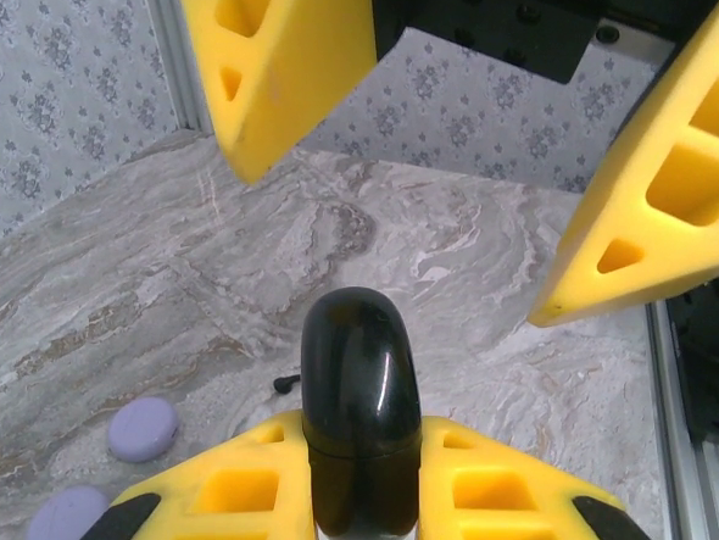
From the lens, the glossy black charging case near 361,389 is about 74 mm away.
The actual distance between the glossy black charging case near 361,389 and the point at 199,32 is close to 84 mm.
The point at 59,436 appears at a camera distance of 356 mm.
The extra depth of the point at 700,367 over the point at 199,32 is 291 mm.
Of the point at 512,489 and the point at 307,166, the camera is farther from the point at 307,166.
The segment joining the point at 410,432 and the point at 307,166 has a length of 654 mm.
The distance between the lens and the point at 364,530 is 77 mm.
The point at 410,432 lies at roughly 75 mm from the camera.
